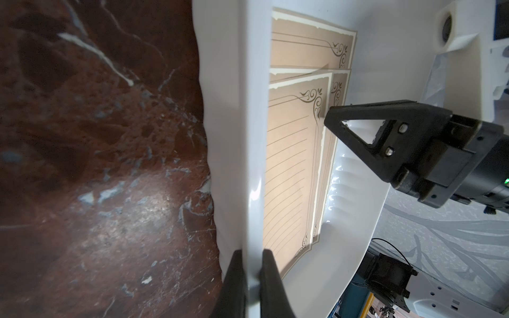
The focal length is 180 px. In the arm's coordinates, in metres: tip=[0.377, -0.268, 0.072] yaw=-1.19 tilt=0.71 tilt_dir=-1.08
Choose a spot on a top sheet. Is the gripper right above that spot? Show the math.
Top sheet: pixel (292, 164)
Spot straight below the gripper: (202, 203)
Error right in the picture ≈ 0.095 m
Error up in the picture ≈ 0.006 m
Picture right, in the arm's axes = (cos(yaw), sin(yaw)) = (cos(-1.19), sin(-1.19)) = (0.372, -0.928)
Picture up, in the arm's axes = (-sin(yaw), cos(yaw)) = (0.928, 0.372)
Move = error right × picture right + error up × picture up = 0.095 × (0.372, -0.928) + 0.006 × (0.928, 0.372) = (0.041, -0.086) m
New position = tip + move = (0.377, -0.268) + (0.041, -0.086) = (0.418, -0.354) m
Distance to move = √(0.041² + (-0.086)²) = 0.095 m
Lined up (within 0.02 m)? 0.095 ≥ 0.02, so no
